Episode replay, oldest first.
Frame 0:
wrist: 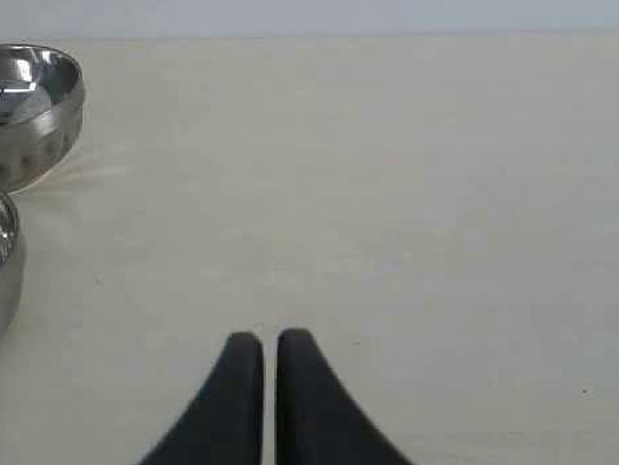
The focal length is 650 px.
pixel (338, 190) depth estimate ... 45.3 cm
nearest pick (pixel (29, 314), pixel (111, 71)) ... Pixel (29, 314)
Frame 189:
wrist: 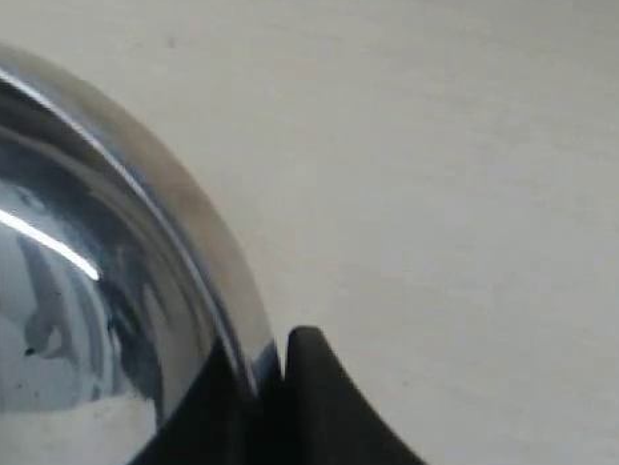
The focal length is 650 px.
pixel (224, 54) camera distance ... 15.9 cm
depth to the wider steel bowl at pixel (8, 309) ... 13.7 cm
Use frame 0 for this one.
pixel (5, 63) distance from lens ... 46.5 cm
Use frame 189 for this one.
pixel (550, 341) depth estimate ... 15.3 cm
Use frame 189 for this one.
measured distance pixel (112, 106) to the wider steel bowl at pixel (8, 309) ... 5.6 cm
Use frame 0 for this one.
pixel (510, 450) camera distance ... 30.1 cm
